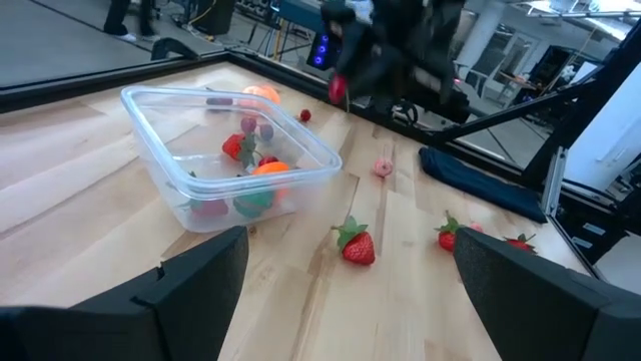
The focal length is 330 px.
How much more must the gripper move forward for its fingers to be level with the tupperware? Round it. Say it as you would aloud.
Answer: fifteen centimetres
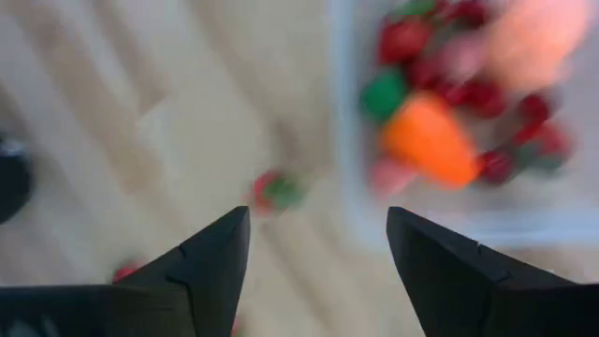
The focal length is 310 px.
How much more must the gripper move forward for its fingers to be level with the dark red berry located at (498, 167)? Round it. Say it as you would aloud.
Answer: ten centimetres
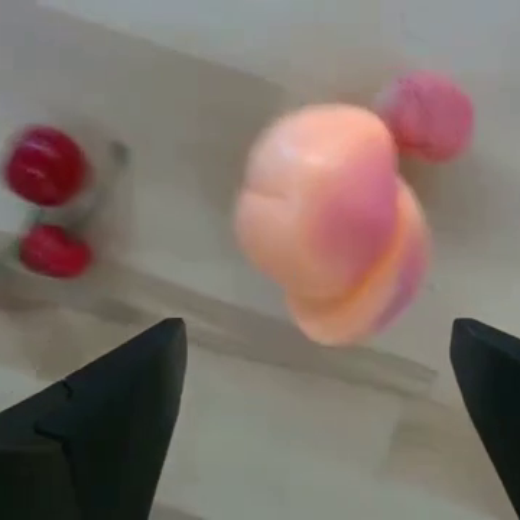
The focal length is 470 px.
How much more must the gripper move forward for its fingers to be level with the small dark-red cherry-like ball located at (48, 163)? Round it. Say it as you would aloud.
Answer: four centimetres
